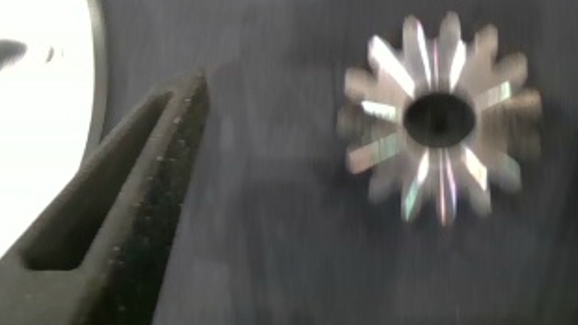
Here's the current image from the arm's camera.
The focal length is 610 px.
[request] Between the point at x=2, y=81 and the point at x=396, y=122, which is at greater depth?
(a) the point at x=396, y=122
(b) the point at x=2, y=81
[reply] (b)
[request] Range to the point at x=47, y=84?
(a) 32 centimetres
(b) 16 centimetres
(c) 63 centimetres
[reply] (b)
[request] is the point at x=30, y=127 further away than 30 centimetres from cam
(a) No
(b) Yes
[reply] (a)
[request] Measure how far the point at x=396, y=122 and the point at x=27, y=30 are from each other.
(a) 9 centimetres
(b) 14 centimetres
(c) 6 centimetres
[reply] (a)
